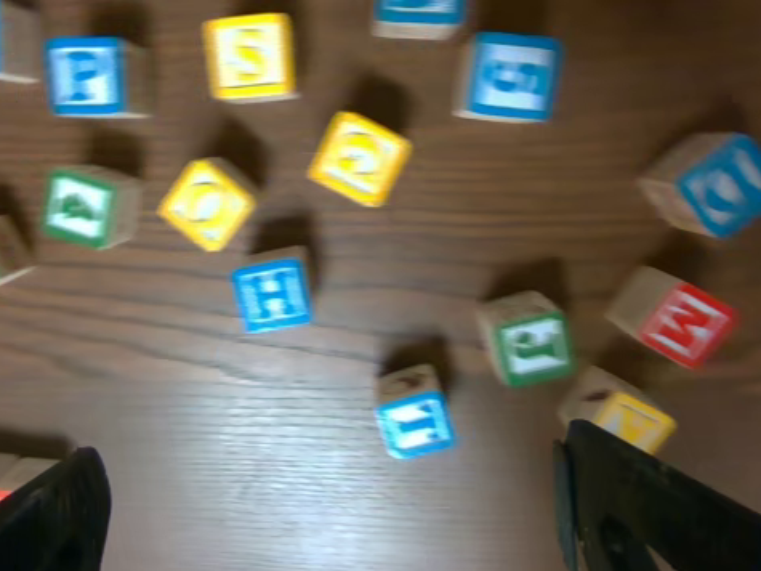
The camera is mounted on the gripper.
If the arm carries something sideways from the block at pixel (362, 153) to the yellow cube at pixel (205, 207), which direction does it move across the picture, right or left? Left.
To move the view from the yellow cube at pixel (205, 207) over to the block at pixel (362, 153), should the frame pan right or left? Right.
